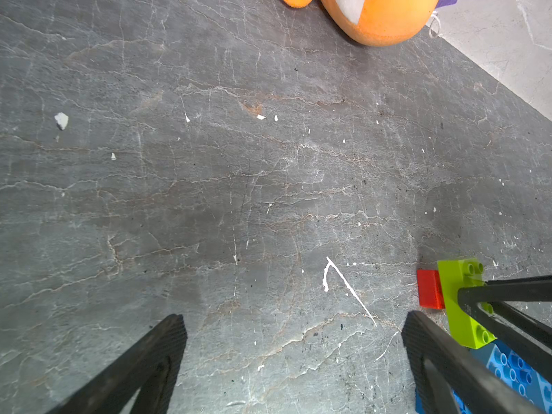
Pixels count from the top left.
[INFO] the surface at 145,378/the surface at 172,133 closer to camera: surface at 145,378
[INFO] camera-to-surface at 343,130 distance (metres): 0.228
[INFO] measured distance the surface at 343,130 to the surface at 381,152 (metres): 0.050
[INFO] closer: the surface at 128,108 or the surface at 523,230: surface at 128,108
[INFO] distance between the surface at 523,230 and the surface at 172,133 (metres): 0.458
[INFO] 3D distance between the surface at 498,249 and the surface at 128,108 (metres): 0.417
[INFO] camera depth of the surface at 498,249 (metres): 0.275
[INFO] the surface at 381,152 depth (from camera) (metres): 0.240
